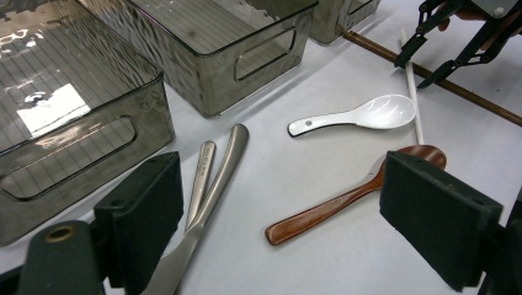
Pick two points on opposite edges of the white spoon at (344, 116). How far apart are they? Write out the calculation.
Actual size ≈ 12.7 cm
Endpoints: (292, 122), (414, 109)
Size in the image = √((414 − 292)² + (122 − 109)²) = 123 px
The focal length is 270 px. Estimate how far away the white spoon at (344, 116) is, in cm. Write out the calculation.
Distance from the camera = focal length × actual size / size in the image = 270 × 12.7 / 123 = 27.9 cm
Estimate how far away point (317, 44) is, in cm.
35.9
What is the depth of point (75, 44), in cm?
31.3
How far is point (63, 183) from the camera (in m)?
0.185
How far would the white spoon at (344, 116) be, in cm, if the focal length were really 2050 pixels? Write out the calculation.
Distance from the camera = focal length × actual size / size in the image = 2050 × 12.7 / 123 = 211.7 cm
